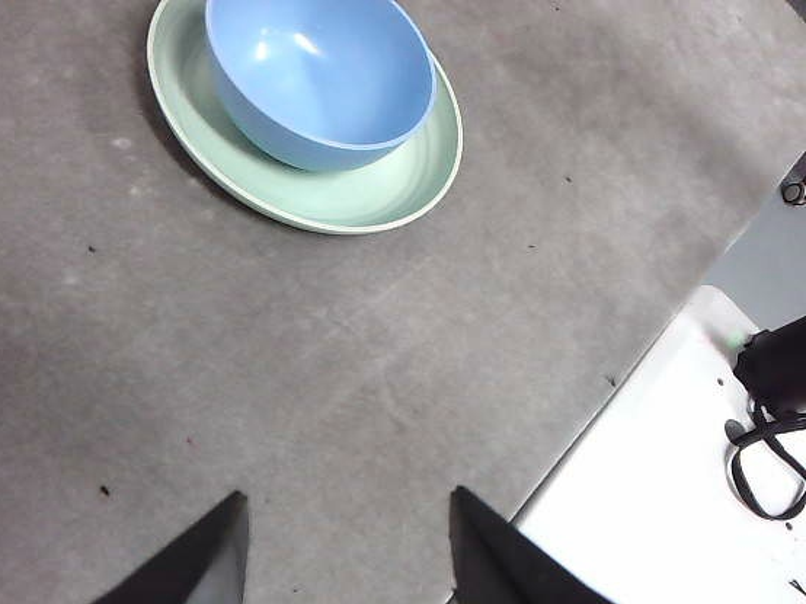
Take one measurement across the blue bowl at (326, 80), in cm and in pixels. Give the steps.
Real size ≈ 13.3 cm
Opposite edges: (216, 85), (435, 85)
Apparent size = 435 - 216 = 219 px
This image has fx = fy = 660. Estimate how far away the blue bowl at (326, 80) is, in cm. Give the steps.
Depth = focal length × real size / apparent size = 660 × 13.3 / 219 = 40.1 cm
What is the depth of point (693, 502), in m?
0.428
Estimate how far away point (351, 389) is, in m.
0.364
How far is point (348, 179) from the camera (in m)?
0.415
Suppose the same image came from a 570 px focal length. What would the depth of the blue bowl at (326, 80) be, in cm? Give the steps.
Depth = focal length × real size / apparent size = 570 × 13.3 / 219 = 34.6 cm
